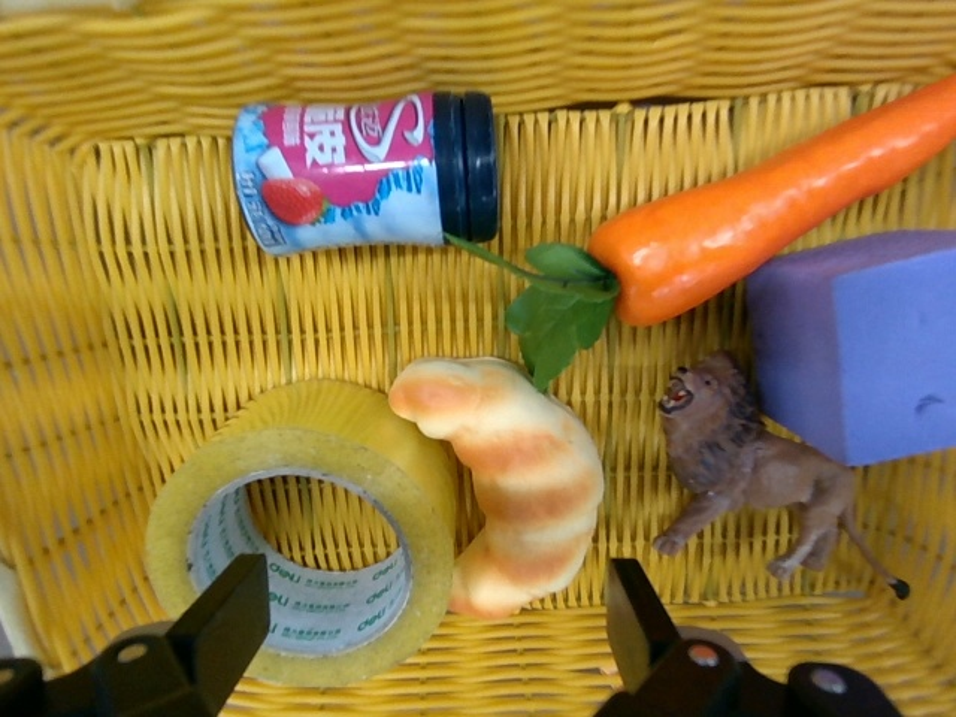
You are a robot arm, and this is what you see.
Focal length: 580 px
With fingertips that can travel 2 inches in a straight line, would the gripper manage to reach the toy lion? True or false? false
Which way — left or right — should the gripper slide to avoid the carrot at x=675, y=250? left
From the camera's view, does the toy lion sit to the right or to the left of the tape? right
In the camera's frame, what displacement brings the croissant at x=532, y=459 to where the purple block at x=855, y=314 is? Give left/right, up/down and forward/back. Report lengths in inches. right: 3.7 inches / up: 1.9 inches / back: 1.5 inches
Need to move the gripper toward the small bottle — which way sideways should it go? left
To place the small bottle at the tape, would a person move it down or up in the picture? down
